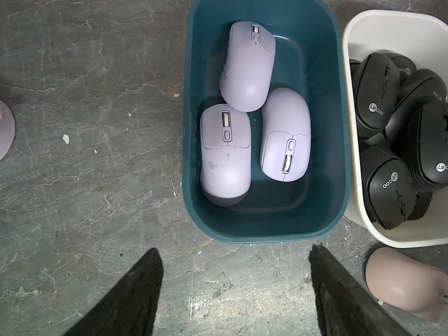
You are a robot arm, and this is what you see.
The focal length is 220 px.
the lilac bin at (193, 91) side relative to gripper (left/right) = left
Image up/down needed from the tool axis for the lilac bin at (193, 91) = up
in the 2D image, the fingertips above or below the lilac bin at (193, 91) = below
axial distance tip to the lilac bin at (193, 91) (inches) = 6.0
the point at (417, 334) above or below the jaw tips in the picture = below
